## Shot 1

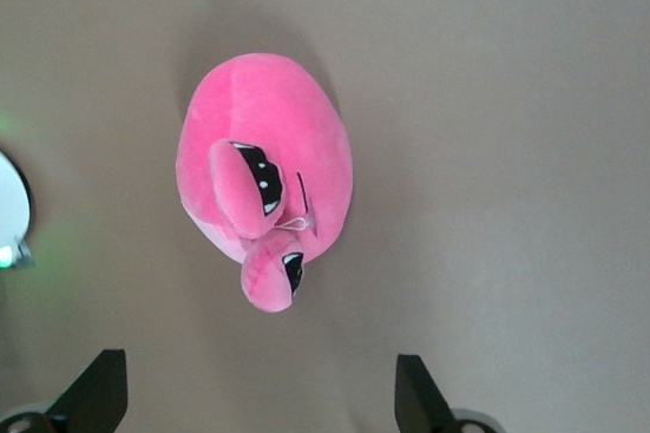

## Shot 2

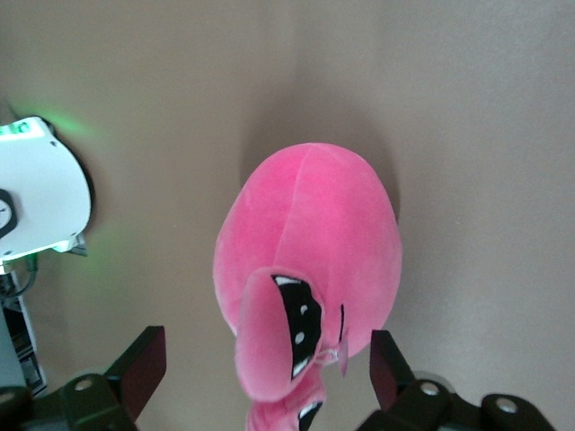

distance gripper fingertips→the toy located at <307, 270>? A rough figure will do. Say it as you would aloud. Five centimetres
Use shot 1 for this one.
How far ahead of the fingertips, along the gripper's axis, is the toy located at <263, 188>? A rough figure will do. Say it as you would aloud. Twelve centimetres
